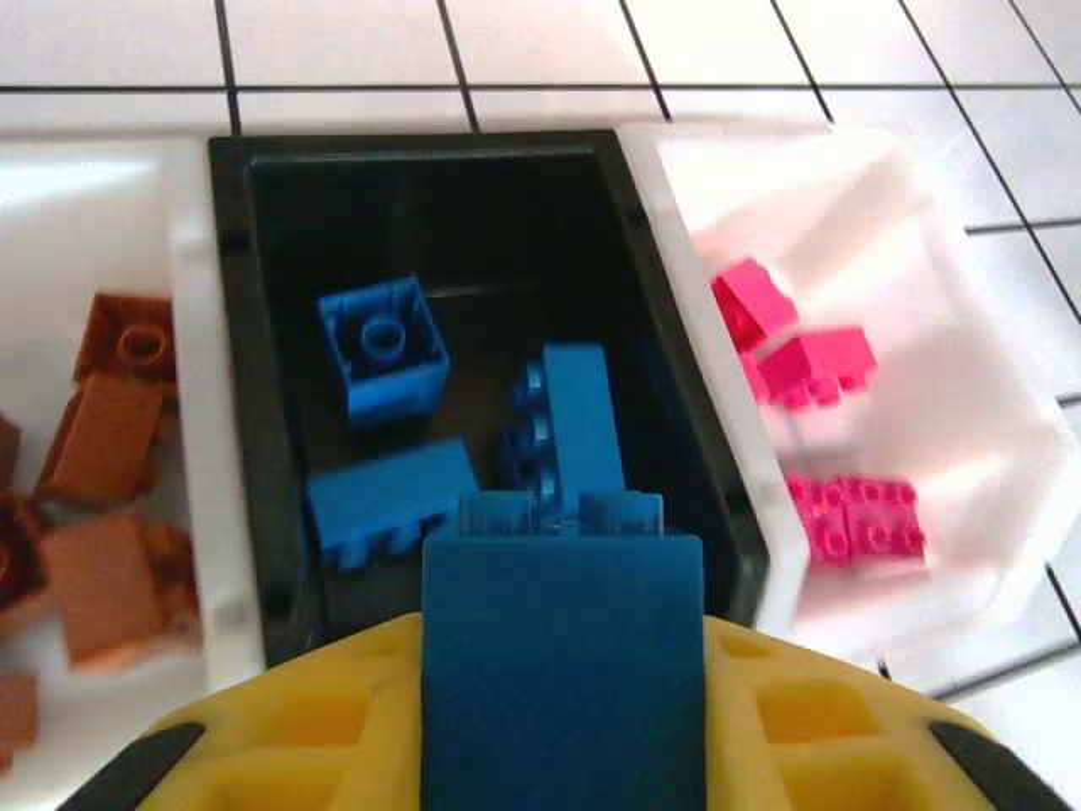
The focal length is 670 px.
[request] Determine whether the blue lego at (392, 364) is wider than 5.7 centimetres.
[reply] No
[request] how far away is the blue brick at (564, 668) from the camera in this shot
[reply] I'd estimate 6.9 centimetres.
